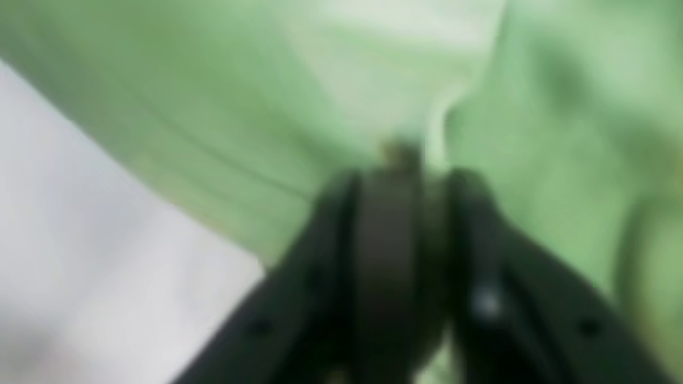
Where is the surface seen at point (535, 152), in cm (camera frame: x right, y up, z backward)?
(3.9, 0.8, -14.1)

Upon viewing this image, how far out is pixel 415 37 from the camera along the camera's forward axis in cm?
14.4

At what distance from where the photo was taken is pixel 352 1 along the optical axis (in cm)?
14.6

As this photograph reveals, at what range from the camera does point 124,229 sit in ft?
0.636

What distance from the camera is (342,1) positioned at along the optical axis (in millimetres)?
146

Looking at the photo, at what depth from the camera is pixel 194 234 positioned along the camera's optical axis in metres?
0.186

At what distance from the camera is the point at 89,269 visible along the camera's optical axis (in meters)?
0.198

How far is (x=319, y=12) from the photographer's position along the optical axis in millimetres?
146

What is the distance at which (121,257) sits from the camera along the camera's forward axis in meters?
0.195

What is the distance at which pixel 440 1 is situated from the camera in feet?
0.472
